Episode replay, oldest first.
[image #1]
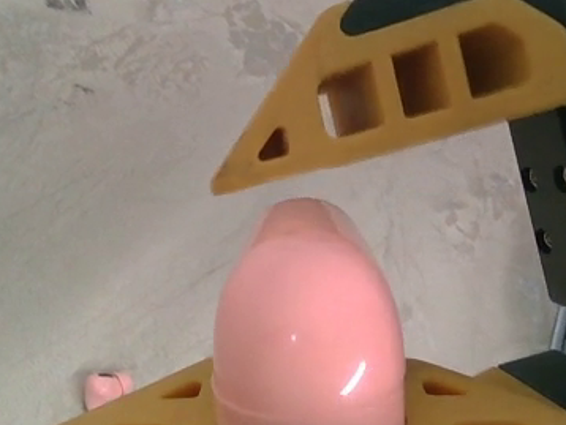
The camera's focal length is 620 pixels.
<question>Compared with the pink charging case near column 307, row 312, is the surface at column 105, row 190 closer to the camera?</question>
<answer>no</answer>
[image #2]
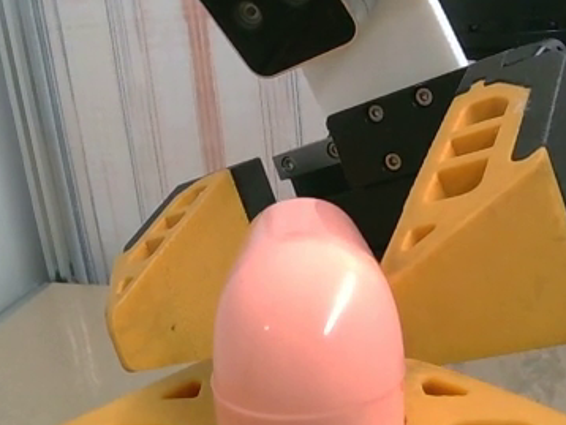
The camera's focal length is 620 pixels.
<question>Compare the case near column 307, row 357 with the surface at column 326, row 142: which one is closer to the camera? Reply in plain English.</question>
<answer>The case near column 307, row 357 is nearer.</answer>
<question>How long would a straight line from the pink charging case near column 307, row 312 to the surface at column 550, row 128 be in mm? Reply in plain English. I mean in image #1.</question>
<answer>~98 millimetres</answer>
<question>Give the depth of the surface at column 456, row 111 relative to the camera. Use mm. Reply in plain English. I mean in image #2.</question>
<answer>About 134 millimetres from the camera.</answer>
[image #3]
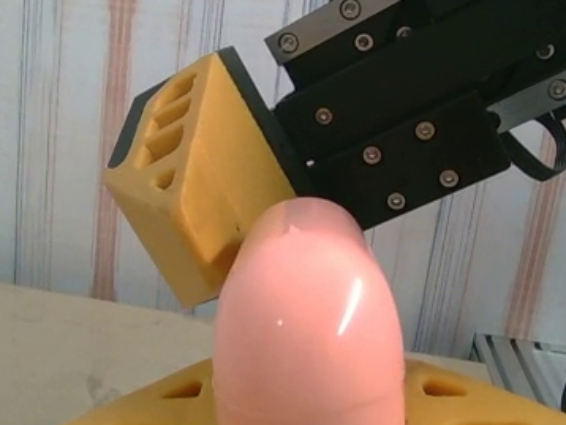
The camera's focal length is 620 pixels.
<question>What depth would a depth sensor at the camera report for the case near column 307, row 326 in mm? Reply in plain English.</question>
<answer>The case near column 307, row 326 sits about 62 millimetres away.</answer>
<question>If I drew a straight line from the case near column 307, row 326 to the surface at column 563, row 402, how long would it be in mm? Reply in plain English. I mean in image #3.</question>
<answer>About 443 millimetres.</answer>
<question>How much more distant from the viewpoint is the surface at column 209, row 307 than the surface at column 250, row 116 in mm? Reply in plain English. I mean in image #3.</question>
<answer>Looks like 595 millimetres.</answer>
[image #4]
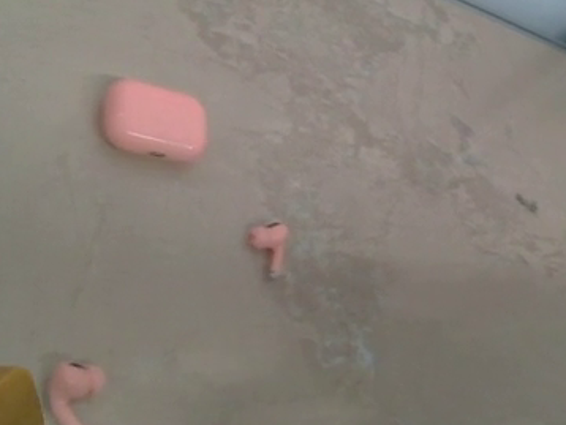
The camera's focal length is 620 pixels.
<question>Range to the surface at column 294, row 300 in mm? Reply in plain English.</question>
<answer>Looks like 362 millimetres.</answer>
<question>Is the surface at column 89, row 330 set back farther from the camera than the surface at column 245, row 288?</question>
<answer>no</answer>
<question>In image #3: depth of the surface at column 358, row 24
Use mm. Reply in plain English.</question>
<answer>It's about 169 millimetres away.</answer>
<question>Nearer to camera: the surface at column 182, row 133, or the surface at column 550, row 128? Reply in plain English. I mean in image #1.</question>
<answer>The nearer one is the surface at column 550, row 128.</answer>
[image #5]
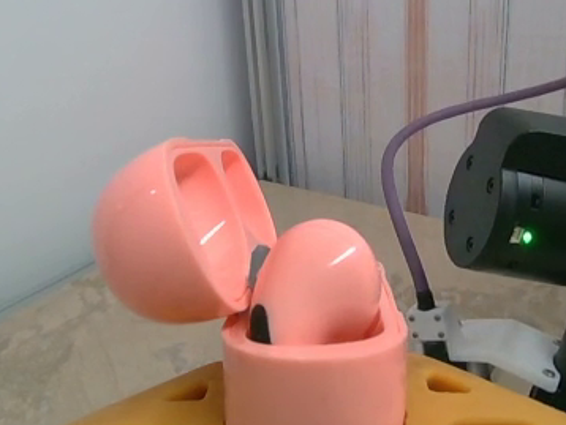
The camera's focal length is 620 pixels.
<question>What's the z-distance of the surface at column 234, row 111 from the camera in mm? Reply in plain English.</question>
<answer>It's roughly 1019 millimetres from the lens.</answer>
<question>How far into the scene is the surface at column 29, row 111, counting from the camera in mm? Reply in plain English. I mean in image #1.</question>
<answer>Its depth is about 359 millimetres.</answer>
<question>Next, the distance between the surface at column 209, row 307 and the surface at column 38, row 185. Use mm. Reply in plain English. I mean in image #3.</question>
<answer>I get 269 millimetres.</answer>
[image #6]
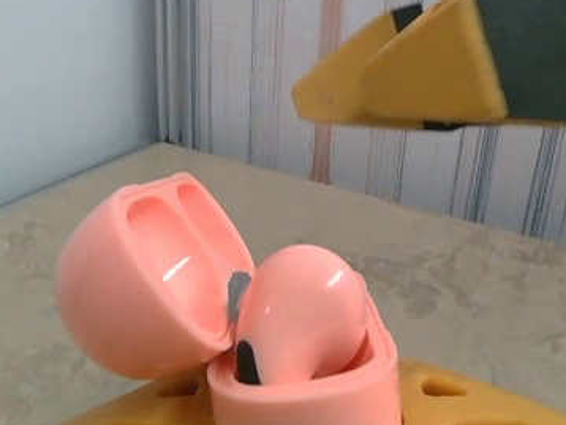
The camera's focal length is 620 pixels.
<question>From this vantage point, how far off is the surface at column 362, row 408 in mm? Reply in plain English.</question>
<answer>The camera is 62 millimetres from the surface at column 362, row 408.</answer>
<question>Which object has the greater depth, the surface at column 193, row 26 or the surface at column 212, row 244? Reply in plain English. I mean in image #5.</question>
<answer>The surface at column 193, row 26 lies farther out.</answer>
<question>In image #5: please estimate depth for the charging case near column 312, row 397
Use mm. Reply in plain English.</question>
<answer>Around 63 millimetres.</answer>
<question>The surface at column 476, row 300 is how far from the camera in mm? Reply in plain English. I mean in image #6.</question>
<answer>I'd say 580 millimetres.</answer>
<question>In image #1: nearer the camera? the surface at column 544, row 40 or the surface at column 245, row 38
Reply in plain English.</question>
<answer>the surface at column 544, row 40</answer>
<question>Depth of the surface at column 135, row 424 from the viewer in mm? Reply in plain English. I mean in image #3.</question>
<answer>I'd say 73 millimetres.</answer>
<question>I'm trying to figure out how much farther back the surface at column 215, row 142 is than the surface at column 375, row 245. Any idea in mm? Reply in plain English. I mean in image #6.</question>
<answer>The surface at column 215, row 142 is farther by 295 millimetres.</answer>
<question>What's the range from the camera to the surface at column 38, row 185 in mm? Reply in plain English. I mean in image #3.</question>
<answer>Approximately 789 millimetres.</answer>
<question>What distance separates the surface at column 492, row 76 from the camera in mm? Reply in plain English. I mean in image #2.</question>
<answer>139 millimetres.</answer>
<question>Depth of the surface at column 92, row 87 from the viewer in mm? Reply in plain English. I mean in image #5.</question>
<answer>The surface at column 92, row 87 sits about 793 millimetres away.</answer>
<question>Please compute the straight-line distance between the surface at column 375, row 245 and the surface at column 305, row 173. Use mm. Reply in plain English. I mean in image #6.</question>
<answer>approx 262 millimetres</answer>
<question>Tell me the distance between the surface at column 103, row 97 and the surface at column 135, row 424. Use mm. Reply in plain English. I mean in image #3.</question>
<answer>About 724 millimetres apart.</answer>
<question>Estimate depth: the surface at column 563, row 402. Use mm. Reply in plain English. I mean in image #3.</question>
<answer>Close to 439 millimetres.</answer>
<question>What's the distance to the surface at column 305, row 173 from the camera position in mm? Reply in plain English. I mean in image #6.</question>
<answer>Depth: 903 millimetres.</answer>
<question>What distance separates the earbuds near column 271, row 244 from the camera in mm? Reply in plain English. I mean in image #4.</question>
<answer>That's 361 millimetres.</answer>
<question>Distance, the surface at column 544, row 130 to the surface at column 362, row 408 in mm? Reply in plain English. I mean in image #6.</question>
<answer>Best guess: 730 millimetres.</answer>
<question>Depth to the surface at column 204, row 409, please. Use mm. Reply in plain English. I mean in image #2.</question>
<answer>That's 75 millimetres.</answer>
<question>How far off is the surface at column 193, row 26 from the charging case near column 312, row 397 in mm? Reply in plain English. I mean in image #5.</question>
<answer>~902 millimetres</answer>
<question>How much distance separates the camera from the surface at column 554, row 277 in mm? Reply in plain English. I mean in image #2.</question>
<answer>Looks like 102 millimetres.</answer>
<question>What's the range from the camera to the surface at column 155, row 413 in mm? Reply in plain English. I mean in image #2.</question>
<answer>I'd say 75 millimetres.</answer>
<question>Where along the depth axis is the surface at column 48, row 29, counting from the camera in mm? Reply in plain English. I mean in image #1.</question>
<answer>394 millimetres.</answer>
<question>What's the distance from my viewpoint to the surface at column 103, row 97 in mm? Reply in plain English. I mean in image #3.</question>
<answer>It's 749 millimetres away.</answer>
